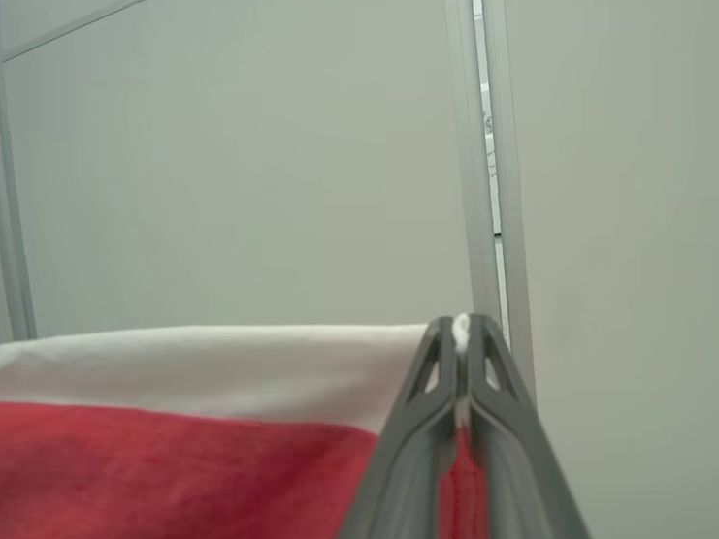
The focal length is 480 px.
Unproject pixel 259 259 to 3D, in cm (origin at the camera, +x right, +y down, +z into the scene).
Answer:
(-15.6, -1.5, 81.0)

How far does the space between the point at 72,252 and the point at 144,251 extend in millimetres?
189

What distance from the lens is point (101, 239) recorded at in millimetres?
977

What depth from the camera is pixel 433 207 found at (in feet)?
2.180

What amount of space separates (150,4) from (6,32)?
0.399m

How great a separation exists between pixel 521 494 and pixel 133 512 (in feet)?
0.390

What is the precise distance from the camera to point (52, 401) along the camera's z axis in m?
0.145

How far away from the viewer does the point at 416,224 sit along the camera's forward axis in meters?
0.678

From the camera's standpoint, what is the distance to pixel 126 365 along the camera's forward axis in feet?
0.446

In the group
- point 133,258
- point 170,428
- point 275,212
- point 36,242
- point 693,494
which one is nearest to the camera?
point 170,428

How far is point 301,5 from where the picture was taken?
0.741 metres

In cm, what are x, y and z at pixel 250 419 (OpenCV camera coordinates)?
(-2.8, 3.9, 13.0)

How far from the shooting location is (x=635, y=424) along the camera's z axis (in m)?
0.552

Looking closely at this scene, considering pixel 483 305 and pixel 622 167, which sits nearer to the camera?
pixel 622 167

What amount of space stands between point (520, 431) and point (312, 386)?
0.066m

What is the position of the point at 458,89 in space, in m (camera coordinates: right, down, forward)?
(0.133, -0.241, 0.635)

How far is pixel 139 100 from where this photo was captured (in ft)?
2.968

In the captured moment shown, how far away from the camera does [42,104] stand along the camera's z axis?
102.6 centimetres

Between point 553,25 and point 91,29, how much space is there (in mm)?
808

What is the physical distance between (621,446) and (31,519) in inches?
24.31

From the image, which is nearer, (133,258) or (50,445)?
(50,445)

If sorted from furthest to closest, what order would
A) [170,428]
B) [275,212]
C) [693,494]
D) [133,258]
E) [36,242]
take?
[36,242]
[133,258]
[275,212]
[693,494]
[170,428]

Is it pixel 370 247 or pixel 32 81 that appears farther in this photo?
pixel 32 81
